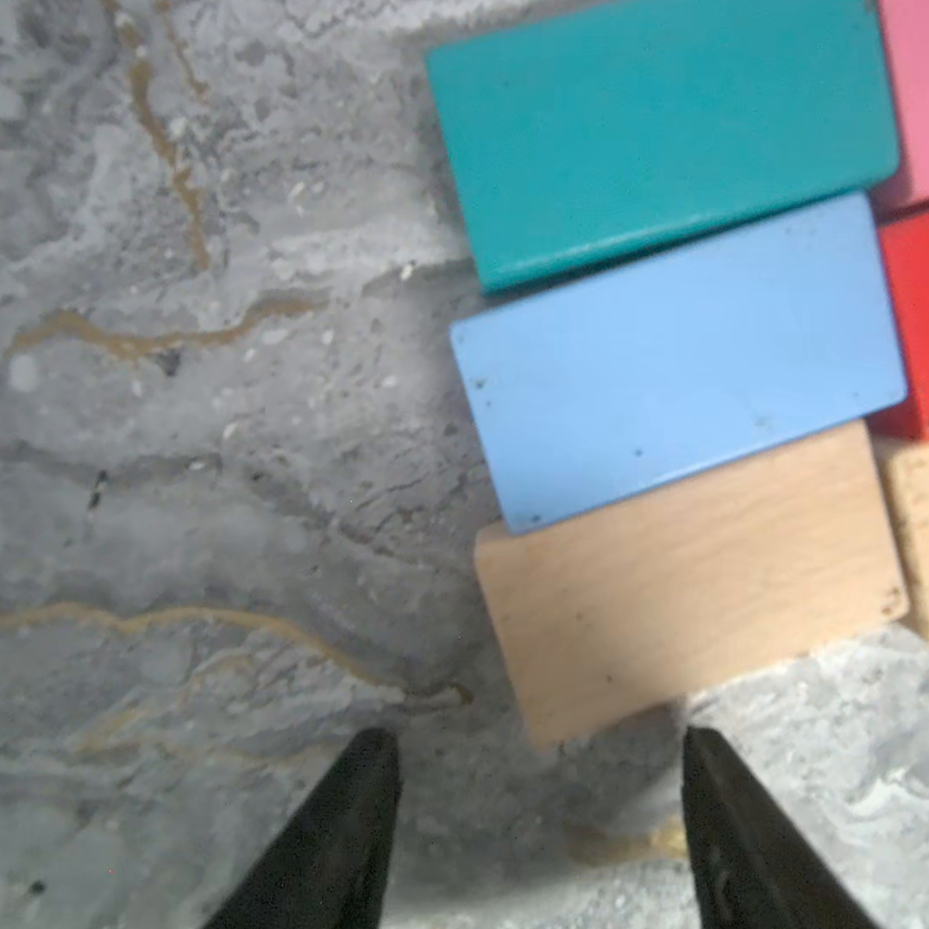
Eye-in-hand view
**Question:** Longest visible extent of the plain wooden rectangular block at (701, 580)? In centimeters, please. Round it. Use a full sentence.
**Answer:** The overall length of the plain wooden rectangular block at (701, 580) works out to 6 centimeters.

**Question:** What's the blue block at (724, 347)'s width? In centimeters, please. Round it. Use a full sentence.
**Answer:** A grasp on the blue block at (724, 347) requires a jaw opening of about 3 centimeters.

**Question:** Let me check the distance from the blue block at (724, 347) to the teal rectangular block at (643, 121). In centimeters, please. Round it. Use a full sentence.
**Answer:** The distance of the blue block at (724, 347) from the teal rectangular block at (643, 121) is about 3 centimeters.

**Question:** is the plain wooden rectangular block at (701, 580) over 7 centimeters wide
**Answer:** No

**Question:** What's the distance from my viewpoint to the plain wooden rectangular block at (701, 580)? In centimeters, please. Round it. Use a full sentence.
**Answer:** The range from the camera to the plain wooden rectangular block at (701, 580) is 8 centimeters.

